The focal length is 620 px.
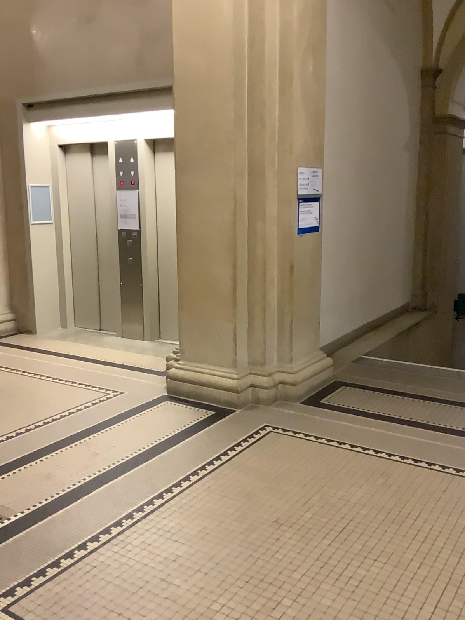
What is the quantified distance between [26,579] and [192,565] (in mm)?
703

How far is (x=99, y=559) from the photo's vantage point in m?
2.77

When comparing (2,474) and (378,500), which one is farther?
(2,474)

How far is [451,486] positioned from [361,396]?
1.53 metres

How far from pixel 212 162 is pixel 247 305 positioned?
1117 millimetres

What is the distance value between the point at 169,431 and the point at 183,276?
1.28 meters

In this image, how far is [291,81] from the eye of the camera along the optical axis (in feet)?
15.2

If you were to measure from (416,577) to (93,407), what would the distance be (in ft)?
9.17

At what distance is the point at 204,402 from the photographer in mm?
4880

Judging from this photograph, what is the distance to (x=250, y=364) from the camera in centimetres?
488

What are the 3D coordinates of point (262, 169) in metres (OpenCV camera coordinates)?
(0.23, -1.07, 4.69)

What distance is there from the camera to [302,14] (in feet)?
15.2

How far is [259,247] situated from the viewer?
4.79m

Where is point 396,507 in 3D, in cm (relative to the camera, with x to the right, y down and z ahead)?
(84, 101, 321)

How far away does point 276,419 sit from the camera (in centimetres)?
447

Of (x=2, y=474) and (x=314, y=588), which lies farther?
(x=2, y=474)

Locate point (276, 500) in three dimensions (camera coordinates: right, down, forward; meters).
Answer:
(0.23, 1.01, 3.29)

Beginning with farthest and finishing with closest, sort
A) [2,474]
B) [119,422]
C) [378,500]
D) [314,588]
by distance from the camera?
[119,422] → [2,474] → [378,500] → [314,588]

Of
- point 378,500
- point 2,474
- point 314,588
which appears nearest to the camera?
point 314,588

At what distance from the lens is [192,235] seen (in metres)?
4.82

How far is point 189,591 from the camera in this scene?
255cm

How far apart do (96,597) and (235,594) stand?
0.57m

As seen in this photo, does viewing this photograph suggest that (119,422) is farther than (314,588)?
Yes
